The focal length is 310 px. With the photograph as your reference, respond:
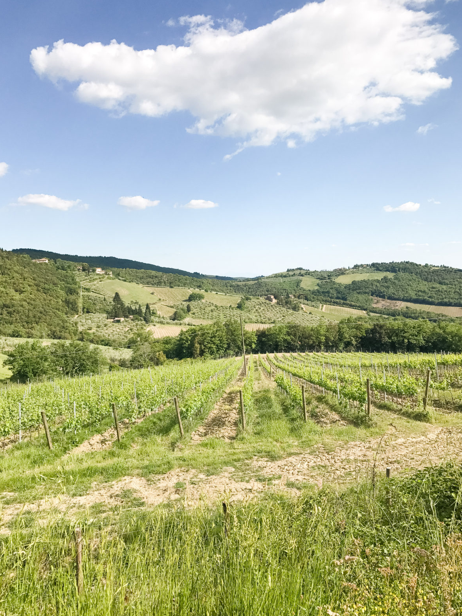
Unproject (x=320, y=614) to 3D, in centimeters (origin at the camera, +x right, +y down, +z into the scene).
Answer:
(57, 194, 195)

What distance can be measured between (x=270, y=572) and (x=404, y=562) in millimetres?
1224

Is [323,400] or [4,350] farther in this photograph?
[4,350]

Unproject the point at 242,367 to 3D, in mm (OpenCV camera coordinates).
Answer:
(1569, 7957, 40394)

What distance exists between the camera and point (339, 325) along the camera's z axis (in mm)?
66482

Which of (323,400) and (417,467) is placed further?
(323,400)

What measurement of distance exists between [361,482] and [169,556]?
442 centimetres

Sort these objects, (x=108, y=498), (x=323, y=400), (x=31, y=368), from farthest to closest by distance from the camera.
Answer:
(x=31, y=368) > (x=323, y=400) > (x=108, y=498)

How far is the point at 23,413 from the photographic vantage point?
14.1 m

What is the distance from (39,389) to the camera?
22.9 metres

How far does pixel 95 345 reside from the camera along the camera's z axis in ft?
188

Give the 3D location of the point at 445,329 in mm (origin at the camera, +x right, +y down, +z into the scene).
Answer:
(37878, 3923, 54402)

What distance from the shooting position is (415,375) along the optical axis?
26.0 m

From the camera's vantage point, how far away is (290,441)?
10.3 metres

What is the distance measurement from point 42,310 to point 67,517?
268 ft

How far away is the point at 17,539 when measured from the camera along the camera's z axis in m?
2.95

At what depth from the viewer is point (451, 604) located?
7.34 feet

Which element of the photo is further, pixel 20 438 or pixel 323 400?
pixel 323 400

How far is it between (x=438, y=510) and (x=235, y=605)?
3.28 meters

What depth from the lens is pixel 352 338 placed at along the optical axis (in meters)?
64.8

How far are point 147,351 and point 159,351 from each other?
4.96 metres

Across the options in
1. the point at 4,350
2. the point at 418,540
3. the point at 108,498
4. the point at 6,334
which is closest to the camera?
the point at 418,540

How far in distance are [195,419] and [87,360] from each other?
35469 millimetres
